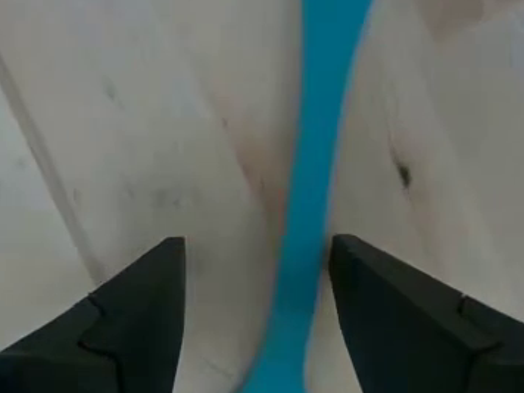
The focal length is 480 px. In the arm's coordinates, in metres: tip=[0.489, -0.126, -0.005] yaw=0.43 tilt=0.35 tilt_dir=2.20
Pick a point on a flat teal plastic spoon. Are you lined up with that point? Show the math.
Flat teal plastic spoon: pixel (315, 164)
Spot straight below the gripper: (266, 256)
Error right in the image ≈ 0.011 m
Error up in the image ≈ 0.022 m
Image right, in the arm's axes = (cos(yaw), sin(yaw)) = (cos(0.43), sin(0.43)) = (0.909, 0.417)
Image up, in the arm's axes = (-sin(yaw), cos(yaw)) = (-0.417, 0.909)
Move = error right × image right + error up × image up = 0.011 × (0.909, 0.417) + 0.022 × (-0.417, 0.909) = (0.001, 0.025) m
Goal = tip + move = (0.489, -0.126) + (0.001, 0.025) = (0.490, -0.101) m
Distance to move = √(0.001² + 0.025²) = 0.025 m
Lined up (within 0.02 m)? 0.025 ≥ 0.02, so no
